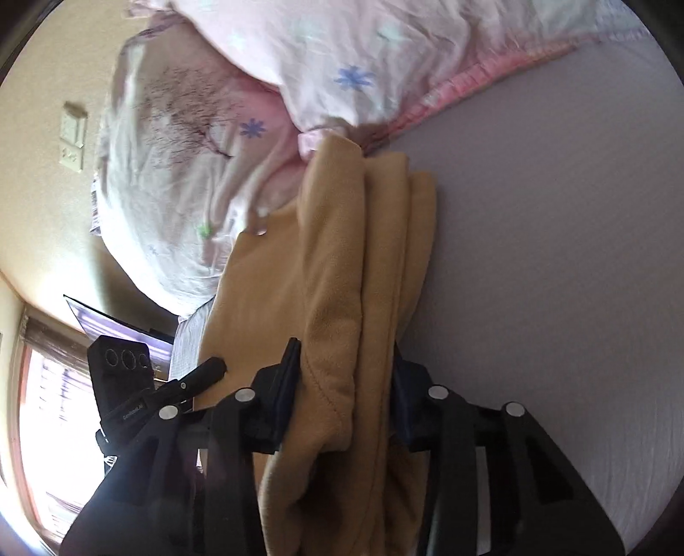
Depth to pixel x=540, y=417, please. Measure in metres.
0.067 metres
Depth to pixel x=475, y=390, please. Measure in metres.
0.091 metres
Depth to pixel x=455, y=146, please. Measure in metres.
0.142 metres
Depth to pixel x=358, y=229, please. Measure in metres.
0.119 metres
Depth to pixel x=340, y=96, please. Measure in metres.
0.162 metres
